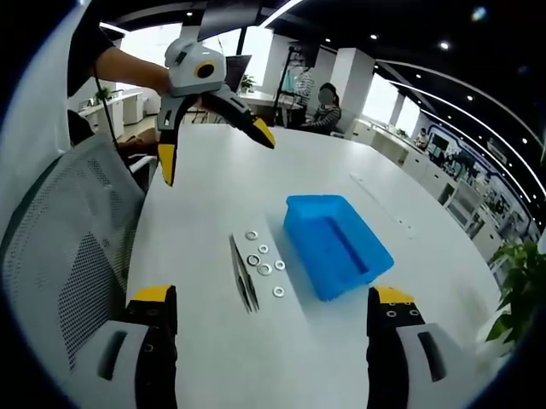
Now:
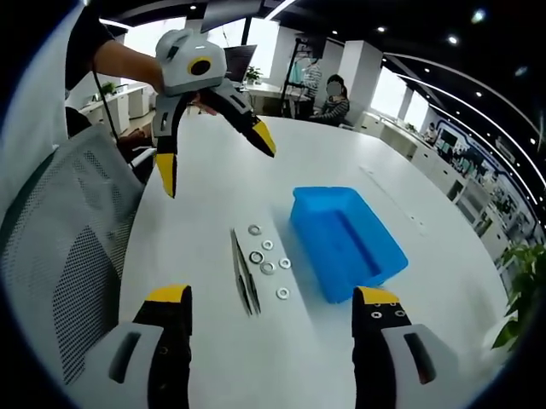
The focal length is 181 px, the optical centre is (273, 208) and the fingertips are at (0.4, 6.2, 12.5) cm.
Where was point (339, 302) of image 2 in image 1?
[330, 299]
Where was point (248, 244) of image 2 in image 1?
[246, 248]
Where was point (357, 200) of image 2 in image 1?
[346, 207]
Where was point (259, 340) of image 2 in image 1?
[258, 335]
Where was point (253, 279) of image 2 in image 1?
[251, 279]
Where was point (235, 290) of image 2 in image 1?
[235, 289]
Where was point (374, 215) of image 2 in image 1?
[363, 220]
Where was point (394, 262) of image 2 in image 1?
[381, 262]
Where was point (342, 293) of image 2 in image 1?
[332, 291]
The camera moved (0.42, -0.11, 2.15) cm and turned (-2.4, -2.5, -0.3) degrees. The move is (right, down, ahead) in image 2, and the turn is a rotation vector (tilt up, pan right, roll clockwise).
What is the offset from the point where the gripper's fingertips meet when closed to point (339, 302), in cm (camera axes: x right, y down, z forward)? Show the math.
Match in image 1: (330, 299)
Lens distortion: large, but it has little effect on this depth
With the camera's turn undone = (330, 299) rotated by (2.4, 2.5, 0.3) degrees = (337, 291)
Parallax in y = 291 - 302 = -11 px
Pixels from centre = 291 - 208 = 83 px
Depth = (focal length × move down - pixels from centre × move ahead) / parallax = (181 × (-0.11) - 83 × 2.15) / (-11) = (-19.91 - 178.45) / (-11) = -198.36 / (-11) = 18.0 cm
Right of the camera ≈ 7.6 cm
Down from the camera ≈ 10.9 cm
From the fingertips = (right, down, depth) - fingertips = (7.6, 10.9, 18.0) - (0.4, 6.2, 12.5) = (7.2, 4.7, 5.5) cm
Would closing now pinch that exact spot? no
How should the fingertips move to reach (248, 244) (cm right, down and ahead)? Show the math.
Match in image 1: (246, 248)
Lens distortion: small
With the camera's turn undone = (246, 248) rotated by (2.4, 2.5, 0.3) degrees = (254, 240)
Parallax in x = 254 - 248 = 6 px, too small to triangulate
Depth by eye ≈ 23.5 cm
Right of the camera = (x - centre x) × depth / focal length = (248 - 273) × 23.5 / 181 = -3.2 cm
Down from the camera = (y - centre y) × depth / focal length = (244 - 208) × 23.5 / 181 = 4.7 cm
From the fingertips = (right, down, depth) - fingertips = (-3.2, 4.7, 23.5) - (0.4, 6.2, 12.5) = (-3.6, -1.5, 11.0) cm
Would closing now pinch that exact spot? no
